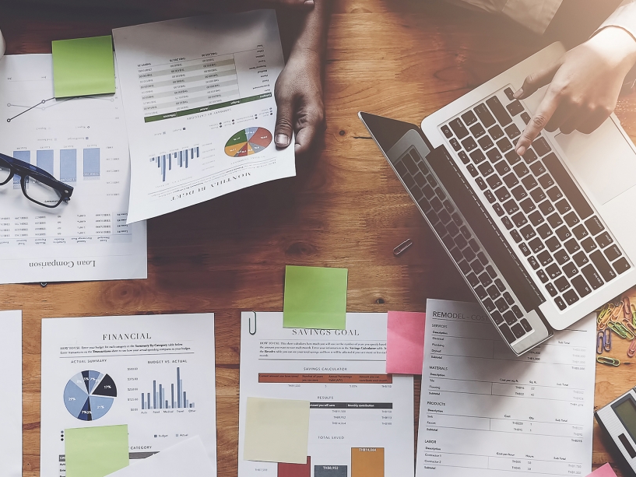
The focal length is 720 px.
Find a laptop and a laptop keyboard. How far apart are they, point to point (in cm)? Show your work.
Laptop: pixel (535, 206), depth ~ 86.6 cm
Laptop keyboard: pixel (535, 200), depth ~ 86.8 cm
Difference in the image plane ~ 0.7 cm
Depth difference = 86.8 - 86.6 = 0.2 cm
Total distance = sqrt(difference in the image plane**2 + depth difference**2) = sqrt(0.7**2 + 0.2**2) = 0.7 cm
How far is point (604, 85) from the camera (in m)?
0.855
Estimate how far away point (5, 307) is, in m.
0.891
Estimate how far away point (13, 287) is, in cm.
89.3
